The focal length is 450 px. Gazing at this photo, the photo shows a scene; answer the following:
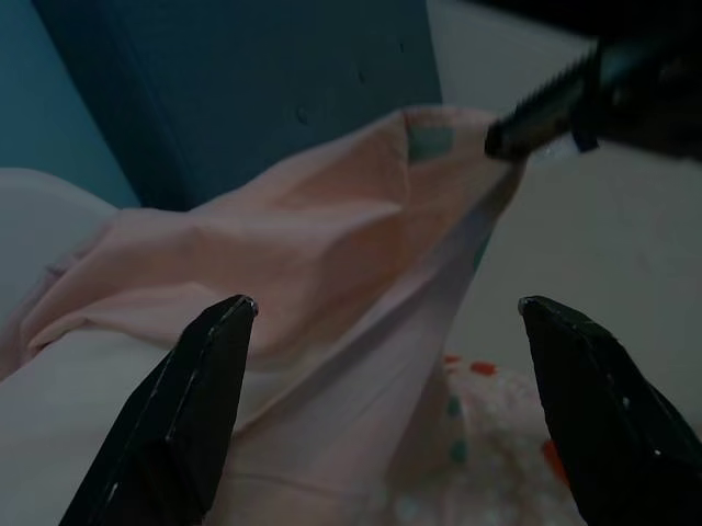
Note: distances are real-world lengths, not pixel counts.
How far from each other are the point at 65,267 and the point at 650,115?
26.0cm

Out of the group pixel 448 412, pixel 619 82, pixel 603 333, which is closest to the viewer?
pixel 603 333

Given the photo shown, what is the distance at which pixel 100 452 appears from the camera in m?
0.067

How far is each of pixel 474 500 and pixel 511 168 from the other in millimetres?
208

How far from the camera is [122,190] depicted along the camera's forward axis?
0.503 m

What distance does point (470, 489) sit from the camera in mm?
269

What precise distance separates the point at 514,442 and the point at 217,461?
268mm

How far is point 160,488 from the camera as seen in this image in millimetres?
70

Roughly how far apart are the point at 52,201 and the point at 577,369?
446 millimetres

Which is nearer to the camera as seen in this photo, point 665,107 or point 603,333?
point 603,333

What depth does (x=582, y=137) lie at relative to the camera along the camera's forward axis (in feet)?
0.418

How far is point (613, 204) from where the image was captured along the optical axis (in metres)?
0.874

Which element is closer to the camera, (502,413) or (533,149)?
(533,149)

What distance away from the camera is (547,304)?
104mm

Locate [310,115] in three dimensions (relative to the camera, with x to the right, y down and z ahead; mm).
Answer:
(-67, -218, 669)

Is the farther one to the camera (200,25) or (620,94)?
(200,25)

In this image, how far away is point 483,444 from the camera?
29.7cm

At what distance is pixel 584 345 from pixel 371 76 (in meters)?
0.842

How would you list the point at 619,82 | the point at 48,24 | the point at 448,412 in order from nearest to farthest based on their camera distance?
1. the point at 619,82
2. the point at 448,412
3. the point at 48,24

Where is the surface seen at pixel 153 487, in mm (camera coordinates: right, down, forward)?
(-31, 35, 68)

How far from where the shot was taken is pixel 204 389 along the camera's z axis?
0.077m

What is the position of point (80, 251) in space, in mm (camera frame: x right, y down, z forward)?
(-143, -5, 230)
